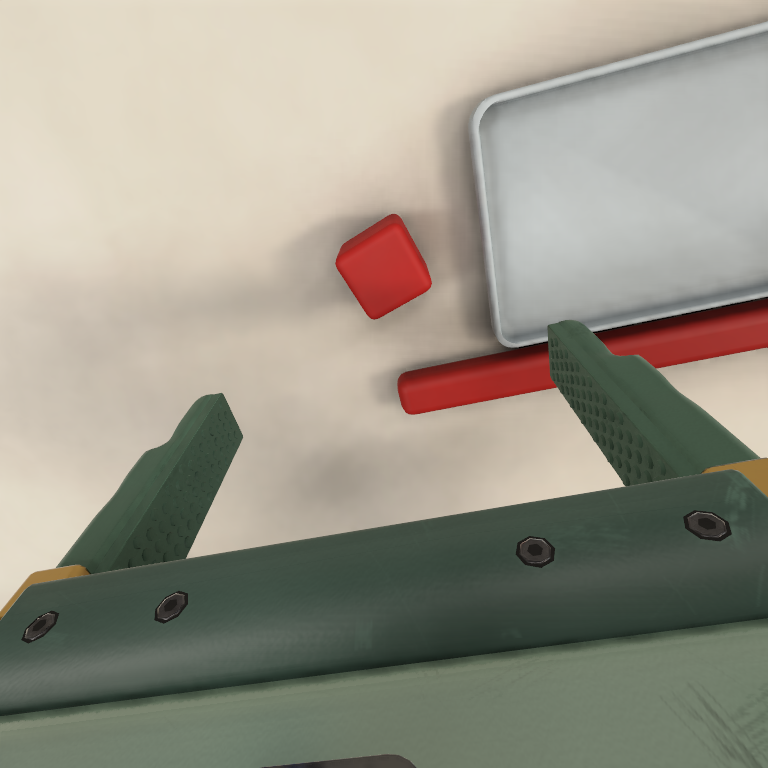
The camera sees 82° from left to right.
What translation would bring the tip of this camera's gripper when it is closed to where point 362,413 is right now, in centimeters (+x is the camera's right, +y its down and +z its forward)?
(-1.3, 1.7, 10.1)

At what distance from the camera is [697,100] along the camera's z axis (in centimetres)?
17.7

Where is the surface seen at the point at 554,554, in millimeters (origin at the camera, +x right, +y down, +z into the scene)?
(21, 21, 55)

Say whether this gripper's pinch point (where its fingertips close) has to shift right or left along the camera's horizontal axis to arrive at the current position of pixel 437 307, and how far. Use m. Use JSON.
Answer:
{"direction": "right", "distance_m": 0.027}

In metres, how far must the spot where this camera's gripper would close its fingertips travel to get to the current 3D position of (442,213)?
0.095

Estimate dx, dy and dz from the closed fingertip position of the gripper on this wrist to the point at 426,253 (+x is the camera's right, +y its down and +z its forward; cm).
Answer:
(2.0, -6.2, 5.7)

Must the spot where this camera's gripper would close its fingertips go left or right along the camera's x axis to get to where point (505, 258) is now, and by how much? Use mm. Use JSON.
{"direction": "right", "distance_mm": 57}

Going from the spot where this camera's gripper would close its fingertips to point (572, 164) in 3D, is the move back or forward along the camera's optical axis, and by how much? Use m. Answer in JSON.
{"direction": "forward", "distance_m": 0.036}

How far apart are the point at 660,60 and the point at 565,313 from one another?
0.340ft

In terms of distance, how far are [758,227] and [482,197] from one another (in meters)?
0.130

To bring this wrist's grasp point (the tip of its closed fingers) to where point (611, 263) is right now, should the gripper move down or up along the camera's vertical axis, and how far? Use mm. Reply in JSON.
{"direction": "up", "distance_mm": 57}

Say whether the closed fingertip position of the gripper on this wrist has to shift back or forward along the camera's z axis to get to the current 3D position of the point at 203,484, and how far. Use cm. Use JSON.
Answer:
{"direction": "back", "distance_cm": 2.3}

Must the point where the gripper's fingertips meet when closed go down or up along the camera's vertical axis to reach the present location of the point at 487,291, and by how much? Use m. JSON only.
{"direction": "up", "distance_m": 0.046}

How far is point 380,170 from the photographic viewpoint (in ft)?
0.632

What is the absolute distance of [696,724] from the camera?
3.8 cm

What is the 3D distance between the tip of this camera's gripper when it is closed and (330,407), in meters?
0.105

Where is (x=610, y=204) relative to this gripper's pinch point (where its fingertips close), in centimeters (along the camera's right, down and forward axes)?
(10.0, -8.0, 4.4)

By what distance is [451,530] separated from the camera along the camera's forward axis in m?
0.062

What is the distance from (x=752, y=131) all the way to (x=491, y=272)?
118mm

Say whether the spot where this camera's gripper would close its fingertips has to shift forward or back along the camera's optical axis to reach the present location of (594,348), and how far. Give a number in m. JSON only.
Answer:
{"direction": "back", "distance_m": 0.032}
